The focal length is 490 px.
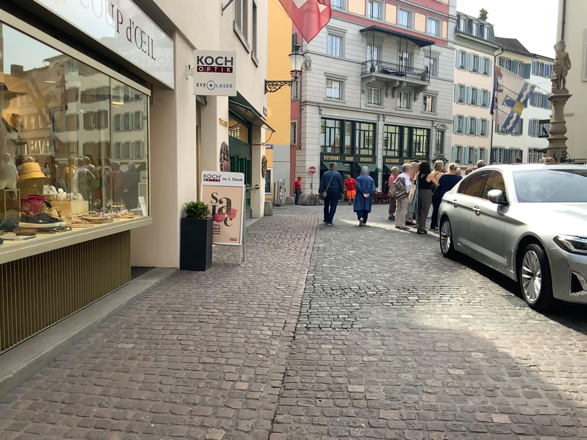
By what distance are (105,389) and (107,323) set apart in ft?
4.33

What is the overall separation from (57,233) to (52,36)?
145 centimetres

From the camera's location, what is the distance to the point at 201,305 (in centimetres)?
488

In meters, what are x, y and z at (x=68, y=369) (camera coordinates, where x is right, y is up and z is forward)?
(-1.48, -1.00, 3.28)

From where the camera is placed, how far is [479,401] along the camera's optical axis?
9.25ft

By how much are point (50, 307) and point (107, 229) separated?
797mm

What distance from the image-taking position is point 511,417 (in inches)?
104

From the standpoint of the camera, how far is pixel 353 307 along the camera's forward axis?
15.9ft

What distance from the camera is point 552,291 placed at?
14.3 ft

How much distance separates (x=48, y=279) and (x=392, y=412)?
2.65 m

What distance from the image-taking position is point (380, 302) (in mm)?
4961

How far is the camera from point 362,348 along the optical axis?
3740 mm

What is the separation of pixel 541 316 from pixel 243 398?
296 centimetres

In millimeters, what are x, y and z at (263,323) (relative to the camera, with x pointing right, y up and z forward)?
(-225, -927, 4391)

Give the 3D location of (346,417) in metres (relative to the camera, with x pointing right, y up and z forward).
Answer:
(0.32, -1.10, 2.73)

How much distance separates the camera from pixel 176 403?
2.85 meters

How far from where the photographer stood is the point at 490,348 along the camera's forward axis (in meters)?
3.64
